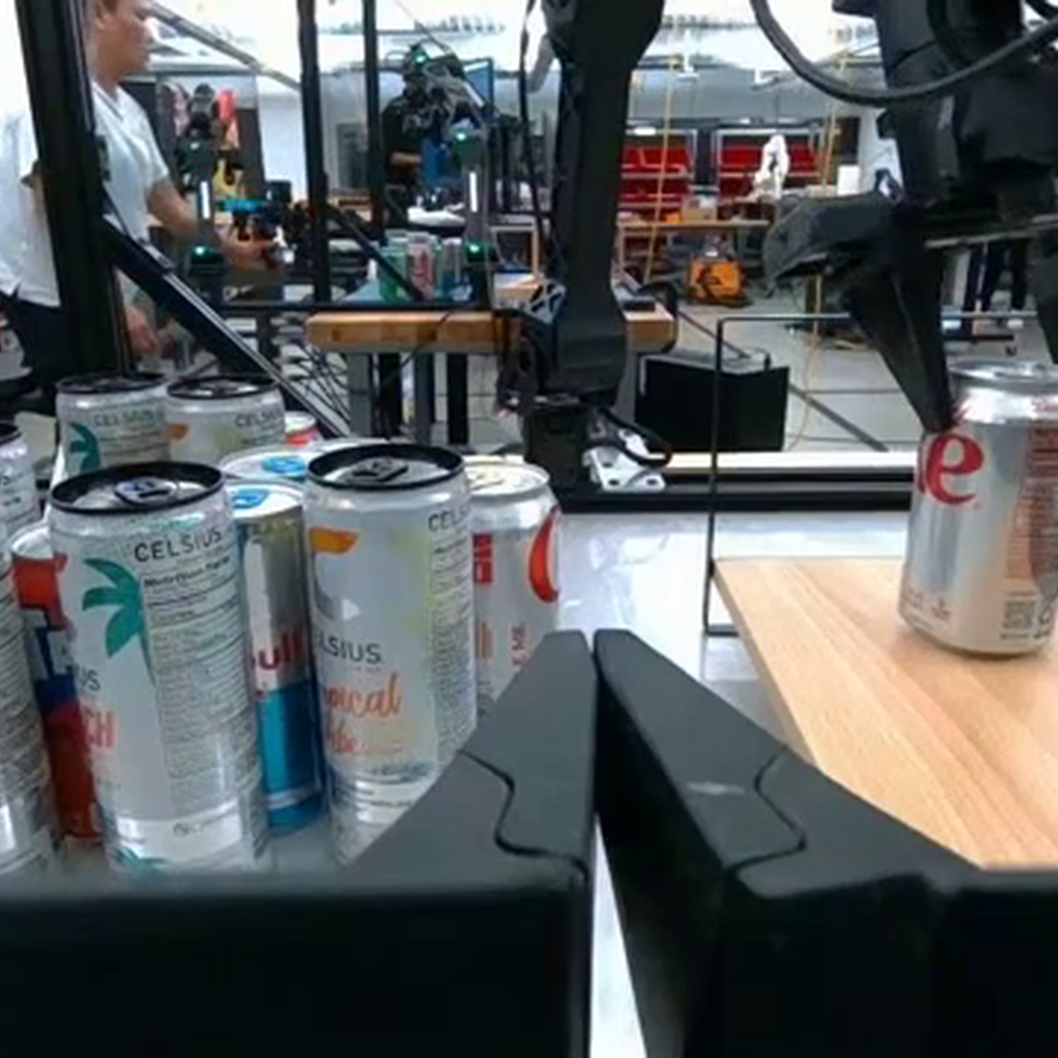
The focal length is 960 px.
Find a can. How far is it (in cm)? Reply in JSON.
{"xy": [389, 495], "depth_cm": 31.2}
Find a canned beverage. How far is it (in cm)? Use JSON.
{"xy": [997, 468], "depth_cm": 41.1}
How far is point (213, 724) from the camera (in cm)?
31.4
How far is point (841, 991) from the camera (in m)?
0.05
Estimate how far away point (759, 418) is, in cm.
230.5
